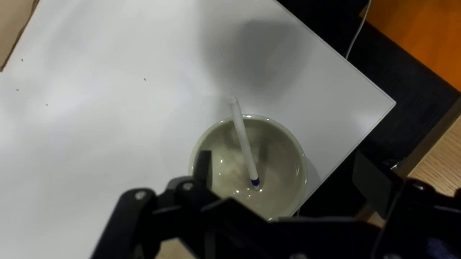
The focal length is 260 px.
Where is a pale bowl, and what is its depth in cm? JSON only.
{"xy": [281, 162], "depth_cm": 33.1}
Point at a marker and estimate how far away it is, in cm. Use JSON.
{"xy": [245, 144], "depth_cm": 30.4}
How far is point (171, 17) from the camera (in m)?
0.345
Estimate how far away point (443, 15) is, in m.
1.008
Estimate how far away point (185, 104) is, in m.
0.352
